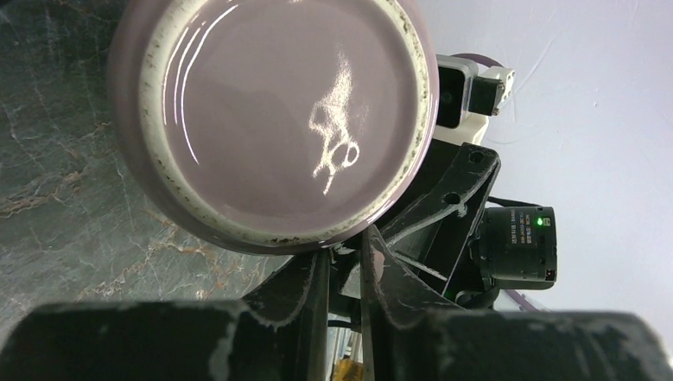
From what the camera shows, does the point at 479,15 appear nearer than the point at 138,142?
No

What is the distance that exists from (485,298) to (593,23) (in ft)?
1.636

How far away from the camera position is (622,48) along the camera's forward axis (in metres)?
0.543

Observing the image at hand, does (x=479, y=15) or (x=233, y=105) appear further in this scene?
(x=479, y=15)

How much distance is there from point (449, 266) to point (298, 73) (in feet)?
0.496

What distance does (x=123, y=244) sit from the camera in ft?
0.529

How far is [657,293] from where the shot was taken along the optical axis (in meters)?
0.628

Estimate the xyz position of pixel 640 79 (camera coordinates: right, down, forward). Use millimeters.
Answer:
(465, -170, 548)

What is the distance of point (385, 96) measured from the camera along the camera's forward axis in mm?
102

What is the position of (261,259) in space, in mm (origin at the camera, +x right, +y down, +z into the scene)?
(-63, 58, 317)

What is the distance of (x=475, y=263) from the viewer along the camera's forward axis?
0.280m

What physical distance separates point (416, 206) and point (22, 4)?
16.4 centimetres

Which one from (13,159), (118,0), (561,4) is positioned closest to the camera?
(13,159)

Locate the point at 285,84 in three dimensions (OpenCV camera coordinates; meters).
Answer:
(-0.013, -0.027, 0.093)

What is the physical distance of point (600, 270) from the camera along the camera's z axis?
64.1 centimetres

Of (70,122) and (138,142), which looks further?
(70,122)

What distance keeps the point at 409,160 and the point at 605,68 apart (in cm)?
62.2

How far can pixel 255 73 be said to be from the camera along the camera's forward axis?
0.091 m

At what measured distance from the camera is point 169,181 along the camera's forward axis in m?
0.093

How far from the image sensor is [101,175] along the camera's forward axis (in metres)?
0.143

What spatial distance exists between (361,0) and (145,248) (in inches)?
5.77

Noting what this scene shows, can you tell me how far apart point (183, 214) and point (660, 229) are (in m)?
0.770

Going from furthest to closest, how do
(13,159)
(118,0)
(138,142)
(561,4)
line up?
(561,4) > (118,0) > (13,159) > (138,142)
